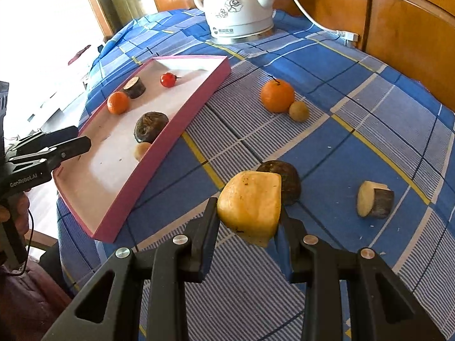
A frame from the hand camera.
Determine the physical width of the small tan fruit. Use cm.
2.6 cm.
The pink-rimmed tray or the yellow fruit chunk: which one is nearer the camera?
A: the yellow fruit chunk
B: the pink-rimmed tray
A
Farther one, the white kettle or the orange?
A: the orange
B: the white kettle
B
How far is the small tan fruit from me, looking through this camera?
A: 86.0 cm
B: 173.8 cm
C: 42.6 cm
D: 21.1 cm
D
